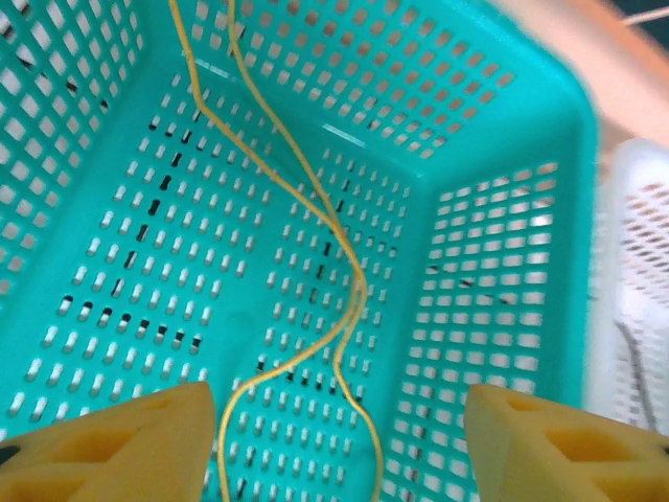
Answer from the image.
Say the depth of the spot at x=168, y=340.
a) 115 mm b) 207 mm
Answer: b
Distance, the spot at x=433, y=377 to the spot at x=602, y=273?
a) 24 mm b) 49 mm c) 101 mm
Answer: c
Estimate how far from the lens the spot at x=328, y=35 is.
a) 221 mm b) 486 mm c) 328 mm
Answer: a
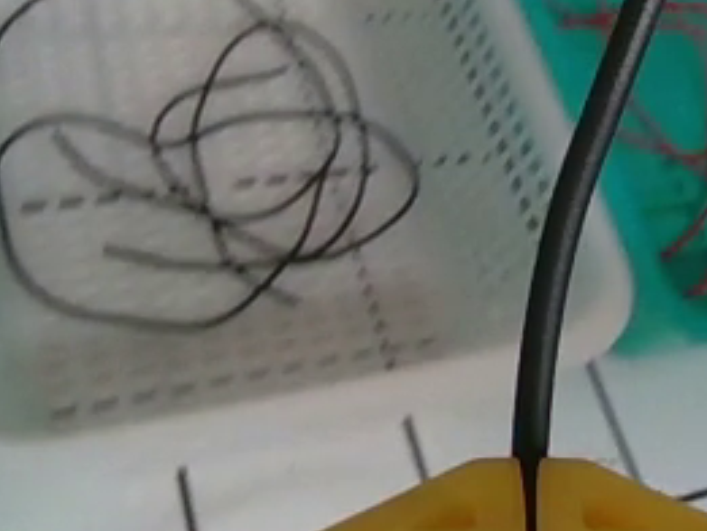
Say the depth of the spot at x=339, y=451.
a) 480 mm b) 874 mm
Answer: a
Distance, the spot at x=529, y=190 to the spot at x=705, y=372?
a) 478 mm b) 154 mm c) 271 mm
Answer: b
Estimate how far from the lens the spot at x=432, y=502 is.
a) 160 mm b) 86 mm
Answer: b
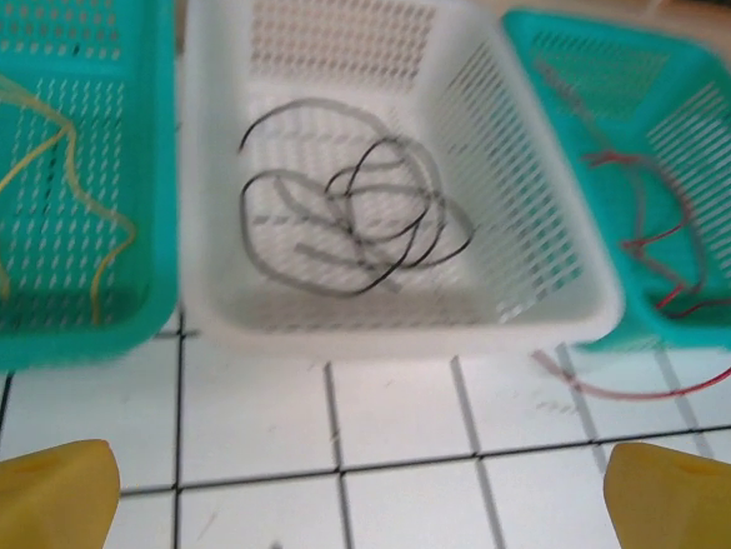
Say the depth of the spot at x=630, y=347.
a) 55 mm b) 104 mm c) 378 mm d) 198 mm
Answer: c
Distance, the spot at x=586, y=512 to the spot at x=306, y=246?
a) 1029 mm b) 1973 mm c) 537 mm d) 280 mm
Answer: d
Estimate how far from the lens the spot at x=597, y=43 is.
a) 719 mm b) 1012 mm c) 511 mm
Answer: c
